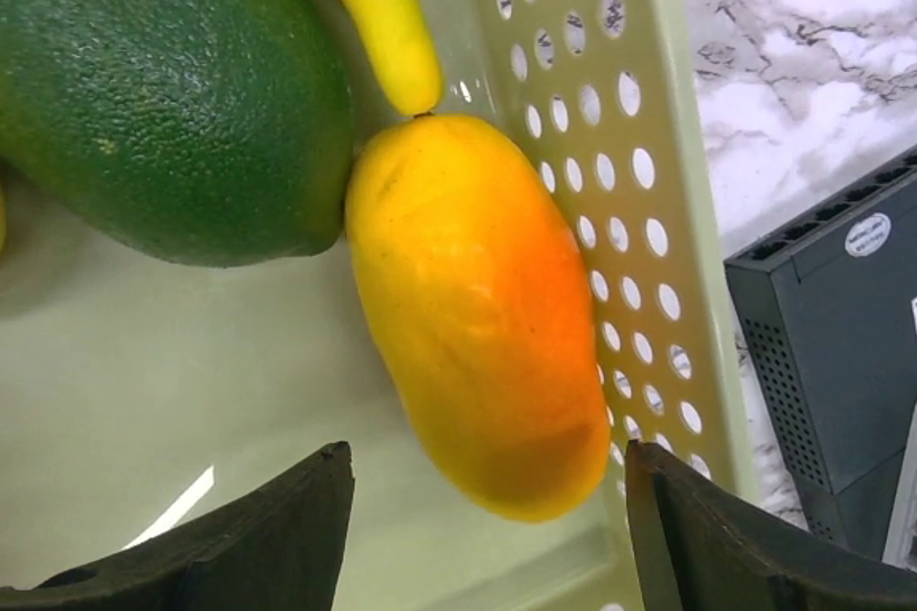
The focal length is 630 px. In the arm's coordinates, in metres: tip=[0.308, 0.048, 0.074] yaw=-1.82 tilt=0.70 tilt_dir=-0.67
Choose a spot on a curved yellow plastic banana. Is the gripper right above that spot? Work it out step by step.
Curved yellow plastic banana: at (389, 19)
Spot straight below the gripper: (485, 452)
Error right in the picture ≈ -0.018 m
Error up in the picture ≈ 0.095 m
Picture right, in the arm's axes = (cos(yaw), sin(yaw)) = (cos(-1.82), sin(-1.82)) = (-0.247, -0.969)
Picture up, in the arm's axes = (-sin(yaw), cos(yaw)) = (0.969, -0.247)
Move = error right × picture right + error up × picture up = -0.018 × (-0.247, -0.969) + 0.095 × (0.969, -0.247) = (0.097, -0.006) m
Goal = tip + move = (0.308, 0.048) + (0.097, -0.006) = (0.405, 0.042) m
Length of the move = √(0.097² + (-0.006)²) = 0.097 m
Lined up (within 0.02 m)? 0.097 ≥ 0.02, so no
